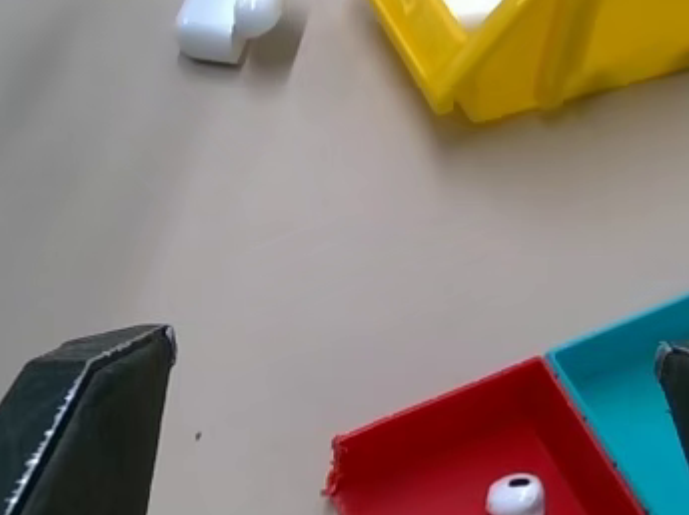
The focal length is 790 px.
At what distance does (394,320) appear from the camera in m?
0.275

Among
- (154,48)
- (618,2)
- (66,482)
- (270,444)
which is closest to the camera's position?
(66,482)

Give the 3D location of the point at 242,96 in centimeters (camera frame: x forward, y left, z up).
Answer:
(34.6, 4.4, 6.9)

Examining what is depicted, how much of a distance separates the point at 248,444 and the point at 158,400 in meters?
0.155

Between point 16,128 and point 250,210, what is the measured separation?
0.357ft

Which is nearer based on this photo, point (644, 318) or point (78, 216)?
point (644, 318)

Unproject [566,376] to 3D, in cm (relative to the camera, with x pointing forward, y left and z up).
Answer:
(25.0, -7.1, -3.8)

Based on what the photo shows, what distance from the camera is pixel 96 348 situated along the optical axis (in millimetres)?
86

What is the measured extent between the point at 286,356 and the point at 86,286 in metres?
0.078

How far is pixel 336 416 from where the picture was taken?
0.252 meters

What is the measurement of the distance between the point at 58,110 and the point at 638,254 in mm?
243

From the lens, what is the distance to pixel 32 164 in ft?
1.054

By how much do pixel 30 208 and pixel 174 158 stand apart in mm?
59

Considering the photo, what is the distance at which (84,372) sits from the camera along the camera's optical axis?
0.075m

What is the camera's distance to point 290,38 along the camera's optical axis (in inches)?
14.53

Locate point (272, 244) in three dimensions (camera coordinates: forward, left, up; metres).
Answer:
(0.297, 0.027, 0.005)

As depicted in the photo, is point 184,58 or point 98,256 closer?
point 98,256

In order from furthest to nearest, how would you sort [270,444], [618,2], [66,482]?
[618,2]
[270,444]
[66,482]

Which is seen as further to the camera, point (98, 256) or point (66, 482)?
point (98, 256)

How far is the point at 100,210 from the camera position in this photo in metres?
0.307

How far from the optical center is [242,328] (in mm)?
274

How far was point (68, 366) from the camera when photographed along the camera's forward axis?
0.076 m

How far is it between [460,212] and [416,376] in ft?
0.246
